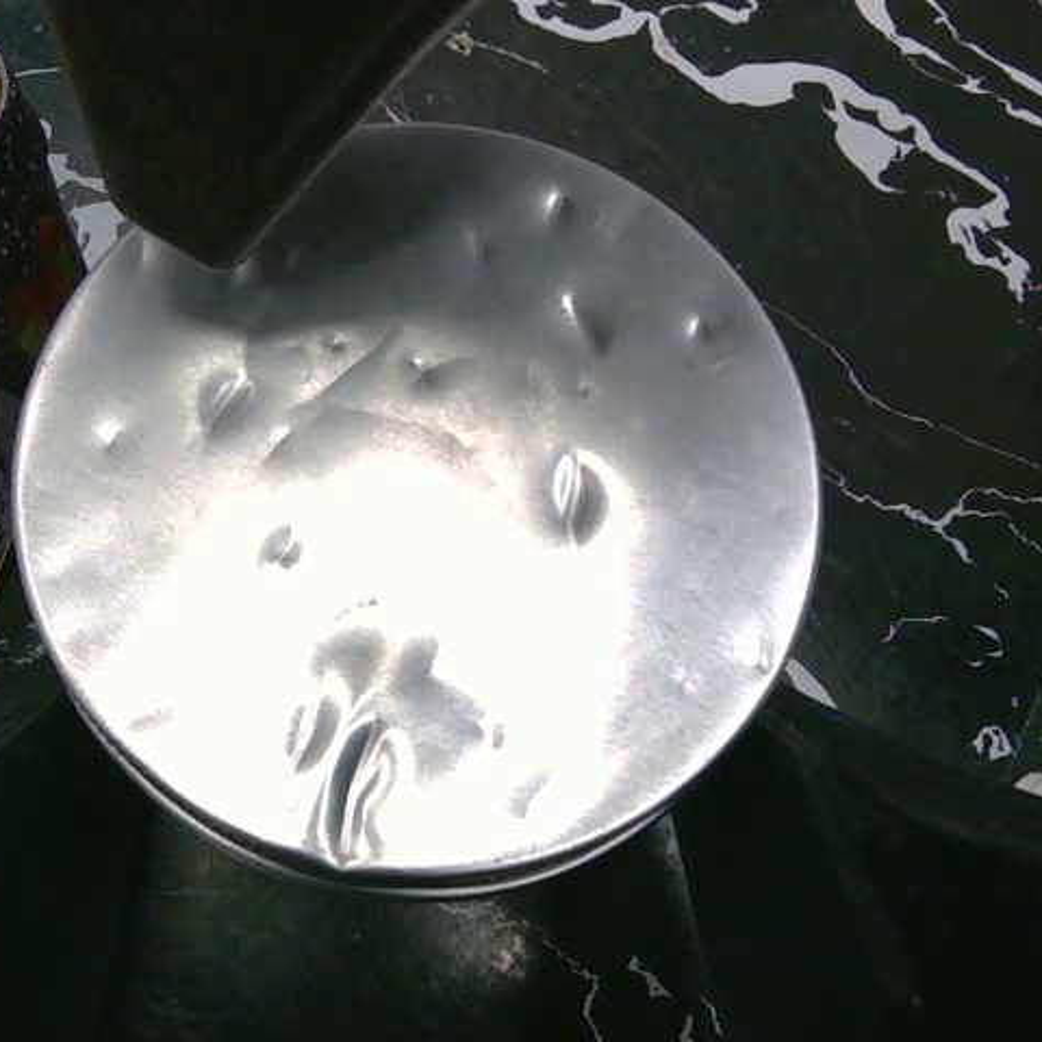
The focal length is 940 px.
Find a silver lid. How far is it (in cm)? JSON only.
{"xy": [415, 454], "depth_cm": 9.3}
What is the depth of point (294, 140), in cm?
7.7
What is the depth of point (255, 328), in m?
0.097
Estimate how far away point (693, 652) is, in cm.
8.7
